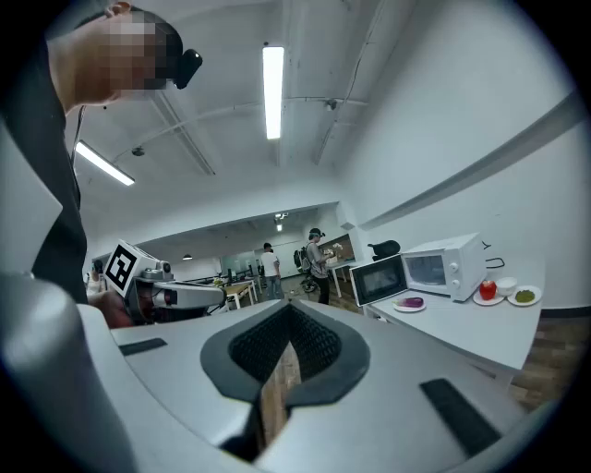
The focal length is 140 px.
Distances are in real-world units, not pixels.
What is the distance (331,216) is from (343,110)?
2740 millimetres

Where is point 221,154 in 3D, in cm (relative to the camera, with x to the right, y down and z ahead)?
(-153.2, -167.2, 253.9)

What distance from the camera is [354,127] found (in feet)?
6.858

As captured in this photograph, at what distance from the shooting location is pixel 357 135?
6.838ft

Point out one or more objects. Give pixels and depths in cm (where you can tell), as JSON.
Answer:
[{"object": "microwave", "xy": [447, 266]}, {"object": "eggplant", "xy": [412, 301], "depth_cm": 53.9}]

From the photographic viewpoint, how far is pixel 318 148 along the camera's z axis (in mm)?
2827

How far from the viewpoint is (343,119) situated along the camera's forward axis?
1.927m

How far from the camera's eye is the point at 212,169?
2.813 m

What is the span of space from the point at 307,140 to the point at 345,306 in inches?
140.23

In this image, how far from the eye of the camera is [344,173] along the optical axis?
9.522 ft

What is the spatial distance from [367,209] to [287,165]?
2.058 m

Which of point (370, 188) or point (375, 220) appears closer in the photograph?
point (370, 188)

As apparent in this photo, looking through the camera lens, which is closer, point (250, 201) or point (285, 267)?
point (250, 201)

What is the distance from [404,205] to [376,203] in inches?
21.68

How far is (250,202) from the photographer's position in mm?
2986

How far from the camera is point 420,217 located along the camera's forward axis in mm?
1495

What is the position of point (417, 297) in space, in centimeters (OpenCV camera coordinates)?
(71.8, 36.7, 60.8)
